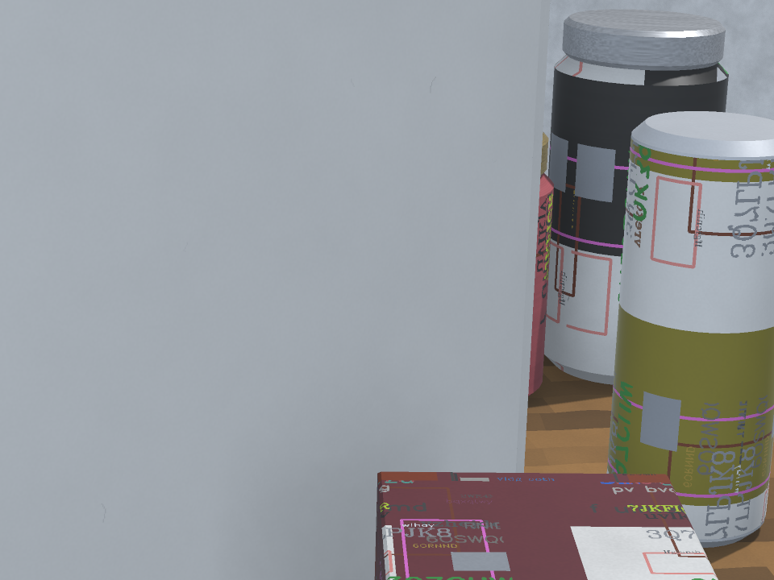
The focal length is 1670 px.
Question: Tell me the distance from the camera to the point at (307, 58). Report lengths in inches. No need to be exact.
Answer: 15 inches.

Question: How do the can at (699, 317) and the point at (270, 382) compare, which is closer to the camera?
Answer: The point at (270, 382).

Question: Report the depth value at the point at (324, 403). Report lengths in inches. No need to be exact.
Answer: 16 inches.

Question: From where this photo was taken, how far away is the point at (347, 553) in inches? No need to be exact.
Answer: 17 inches.

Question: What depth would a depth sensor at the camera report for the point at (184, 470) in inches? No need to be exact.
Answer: 15 inches.

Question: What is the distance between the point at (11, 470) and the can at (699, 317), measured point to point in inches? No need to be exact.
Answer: 9 inches.

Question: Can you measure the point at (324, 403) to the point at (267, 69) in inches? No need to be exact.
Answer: 3 inches.

